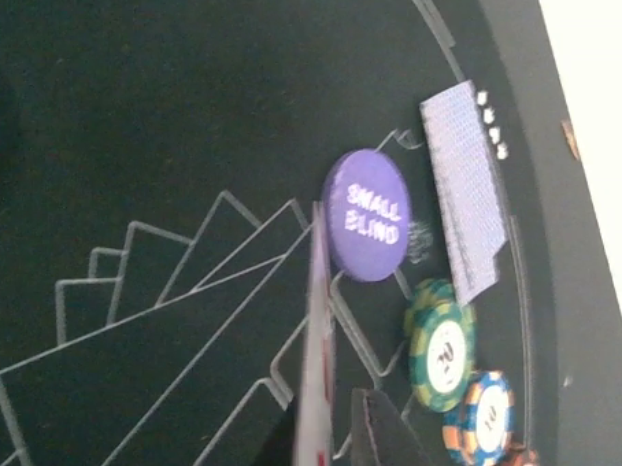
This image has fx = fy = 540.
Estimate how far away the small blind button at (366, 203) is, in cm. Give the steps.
Real size ≈ 4.7 cm
Edges: (359, 149), (378, 281)
Apparent size = √((378 − 359)² + (281 − 149)²) = 133 px
Distance from the camera = focal length × real size / apparent size = 540 × 4.7 / 133 = 19.1 cm
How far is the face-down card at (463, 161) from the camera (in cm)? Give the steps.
Real size ≈ 9.6 cm
Edges: (450, 88), (488, 289)
Apparent size = √((488 − 450)² + (289 − 88)²) = 205 px
Distance from the camera = focal length × real size / apparent size = 540 × 9.6 / 205 = 25.3 cm
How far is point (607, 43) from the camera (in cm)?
35.5
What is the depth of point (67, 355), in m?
0.113
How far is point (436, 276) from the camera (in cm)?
22.9
